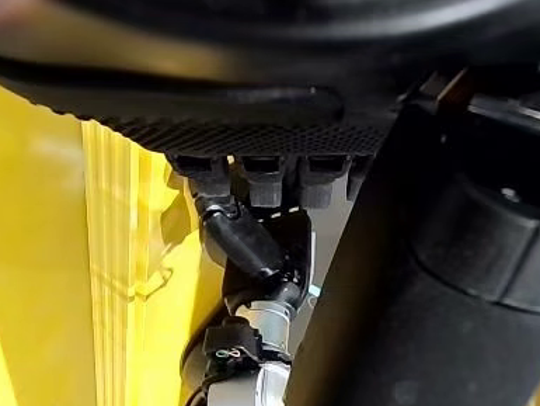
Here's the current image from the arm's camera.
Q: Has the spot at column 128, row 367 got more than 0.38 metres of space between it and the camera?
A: Yep
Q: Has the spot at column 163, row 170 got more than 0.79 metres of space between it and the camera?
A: Nope
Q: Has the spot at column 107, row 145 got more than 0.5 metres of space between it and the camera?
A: Nope
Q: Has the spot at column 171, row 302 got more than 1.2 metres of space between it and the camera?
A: Nope
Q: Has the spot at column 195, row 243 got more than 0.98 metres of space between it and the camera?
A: Nope
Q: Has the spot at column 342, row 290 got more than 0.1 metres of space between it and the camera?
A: Nope
